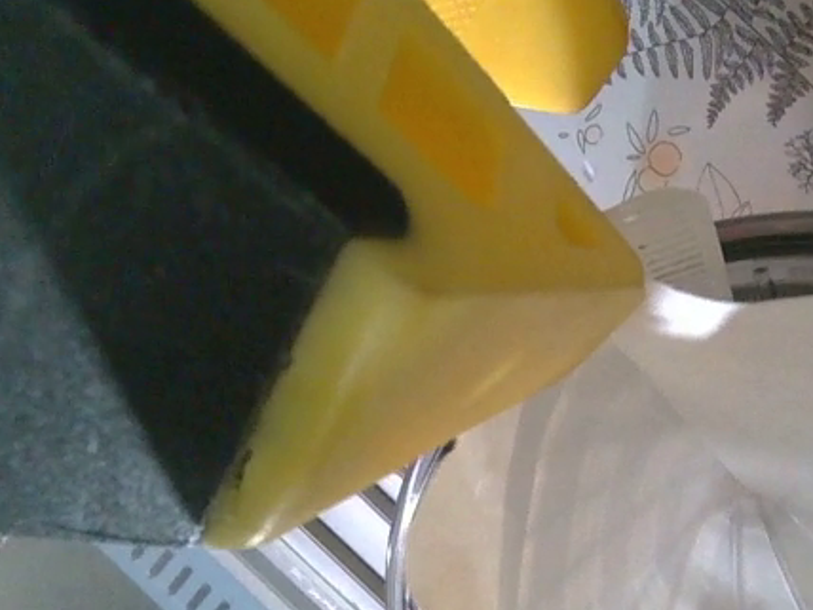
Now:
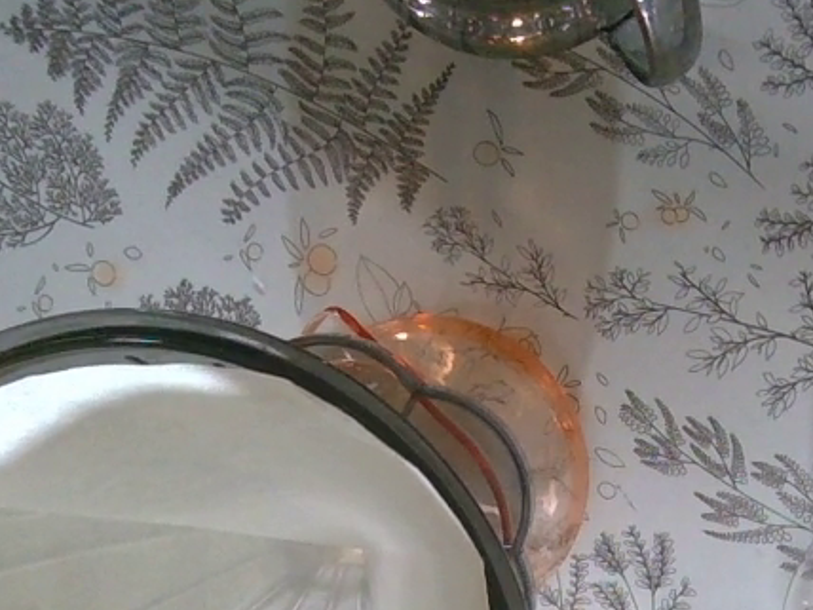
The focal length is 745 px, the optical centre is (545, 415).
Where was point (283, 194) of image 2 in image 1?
[641, 79]
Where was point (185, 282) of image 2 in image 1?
hidden
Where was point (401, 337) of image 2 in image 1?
hidden
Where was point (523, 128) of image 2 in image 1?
out of view
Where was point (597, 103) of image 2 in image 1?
out of view
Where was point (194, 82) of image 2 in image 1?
out of view
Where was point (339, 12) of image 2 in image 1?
out of view
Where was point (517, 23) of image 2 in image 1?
out of view
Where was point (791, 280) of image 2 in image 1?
out of view
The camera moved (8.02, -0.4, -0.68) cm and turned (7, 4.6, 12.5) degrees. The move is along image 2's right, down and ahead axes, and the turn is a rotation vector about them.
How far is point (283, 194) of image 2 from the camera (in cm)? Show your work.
Same point in image 1: (641, 79)
Lens distortion: small
With the camera's turn undone = (641, 79) rotated by (-7, -4.6, -12.5) degrees = (517, 178)
Disparity in x = 517 − 283 = 234 px
Pixels from centre = 517 − 545 = -28 px
Depth = (focal length × move right − pixels from centre × move ahead) / disparity = (745 × 8.02 − (-28) × (-0.68)) / 234 = (5974.9 − 19.04) / 234 = 5955.86 / 234 = 25.5 cm
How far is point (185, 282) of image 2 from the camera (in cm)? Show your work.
Same point in image 1: hidden, so can't triangulate
Depth ≈ 26.1 cm
